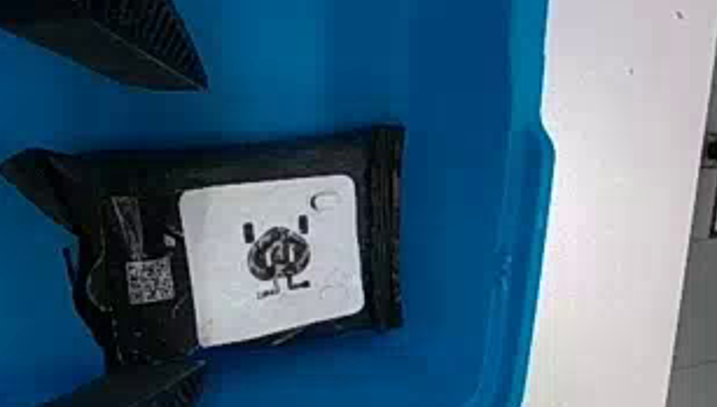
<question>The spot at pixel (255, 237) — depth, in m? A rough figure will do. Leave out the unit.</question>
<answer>0.18</answer>
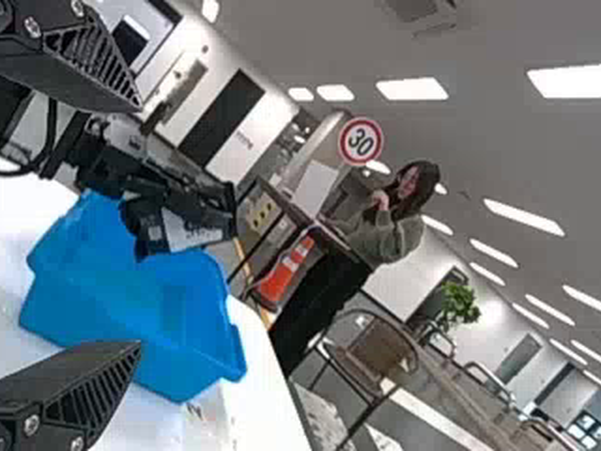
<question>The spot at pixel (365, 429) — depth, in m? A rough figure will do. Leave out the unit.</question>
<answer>2.96</answer>
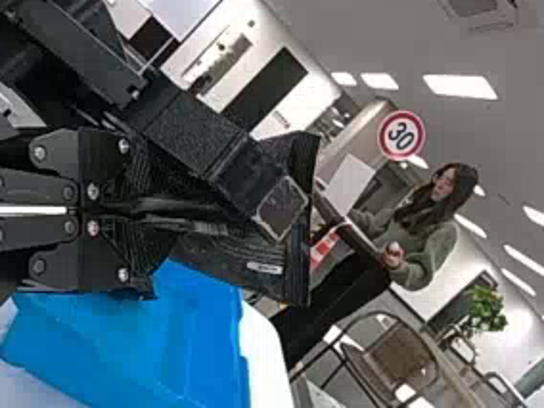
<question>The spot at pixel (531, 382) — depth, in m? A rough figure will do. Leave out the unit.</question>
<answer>5.83</answer>
